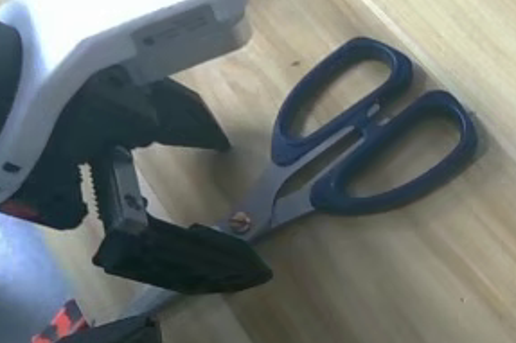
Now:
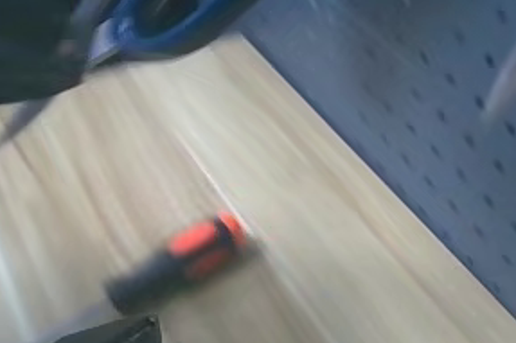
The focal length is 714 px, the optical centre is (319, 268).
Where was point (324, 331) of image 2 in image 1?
[379, 12]
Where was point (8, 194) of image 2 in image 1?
out of view
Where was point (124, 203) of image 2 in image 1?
out of view
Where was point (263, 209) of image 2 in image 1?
out of view
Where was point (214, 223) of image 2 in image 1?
out of view
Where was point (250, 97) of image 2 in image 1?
out of view
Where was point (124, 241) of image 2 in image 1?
out of view
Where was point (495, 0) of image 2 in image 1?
out of view
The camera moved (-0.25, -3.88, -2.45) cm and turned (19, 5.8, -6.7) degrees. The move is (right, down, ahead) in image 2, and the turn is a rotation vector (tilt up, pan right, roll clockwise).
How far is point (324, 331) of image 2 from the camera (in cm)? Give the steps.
Match in image 1: (379, 12)
Lens distortion: small
Without the rotation = (379, 12) rotated by (-19, -5.8, 6.7) degrees = (319, 263)
Parallax in y = 263 − 331 = -68 px
Pixels from centre = 263 − 268 = -5 px
Depth = (focal length × move down − pixels from centre × move ahead) ÷ parallax = (714 × (-3.88) − (-5) × (-2.45)) ÷ (-68) = (-2770.32 − 12.25) ÷ (-68) = -2782.57 ÷ (-68) = 40.9 cm
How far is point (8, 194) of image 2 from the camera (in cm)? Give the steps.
Match in image 1: out of view, so can't triangulate
Estimated depth ≈ 47.2 cm
